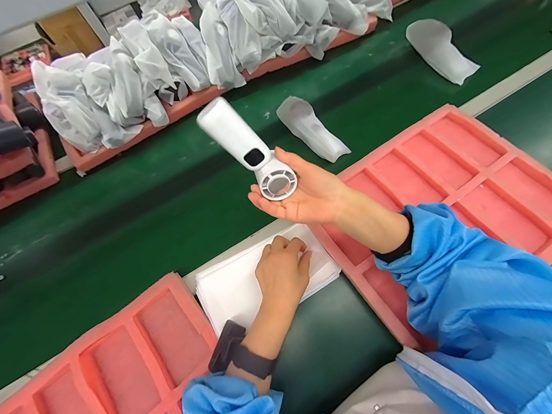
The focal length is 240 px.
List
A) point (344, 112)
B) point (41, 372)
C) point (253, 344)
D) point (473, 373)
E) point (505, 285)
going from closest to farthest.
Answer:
point (473, 373) → point (505, 285) → point (253, 344) → point (41, 372) → point (344, 112)

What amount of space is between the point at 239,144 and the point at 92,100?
0.51m

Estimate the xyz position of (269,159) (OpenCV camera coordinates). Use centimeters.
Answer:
(-0.9, -6.5, 32.1)

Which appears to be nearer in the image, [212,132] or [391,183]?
[212,132]

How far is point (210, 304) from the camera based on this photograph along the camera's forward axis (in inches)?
16.15

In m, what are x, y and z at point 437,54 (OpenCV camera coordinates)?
(0.415, -0.390, 0.605)

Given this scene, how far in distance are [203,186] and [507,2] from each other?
1139 mm

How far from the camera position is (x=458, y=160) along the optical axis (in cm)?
48.1

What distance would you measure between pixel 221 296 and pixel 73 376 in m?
0.25

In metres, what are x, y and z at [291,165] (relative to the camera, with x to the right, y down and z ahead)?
(0.021, -0.057, 0.321)

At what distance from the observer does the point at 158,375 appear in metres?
0.38

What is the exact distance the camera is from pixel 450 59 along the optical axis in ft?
1.96

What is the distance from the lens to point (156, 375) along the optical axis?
377 mm

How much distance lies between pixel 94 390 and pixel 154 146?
0.54m

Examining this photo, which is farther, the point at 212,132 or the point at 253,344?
the point at 253,344

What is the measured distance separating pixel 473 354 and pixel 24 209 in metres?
0.91

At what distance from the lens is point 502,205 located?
1.469 ft

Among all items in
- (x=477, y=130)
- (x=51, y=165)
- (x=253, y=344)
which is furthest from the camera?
(x=51, y=165)

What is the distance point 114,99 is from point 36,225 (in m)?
0.35

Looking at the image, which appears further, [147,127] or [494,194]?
[147,127]

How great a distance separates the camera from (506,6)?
2.565 ft

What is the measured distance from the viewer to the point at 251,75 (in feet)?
2.12

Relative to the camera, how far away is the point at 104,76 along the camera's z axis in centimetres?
54.5
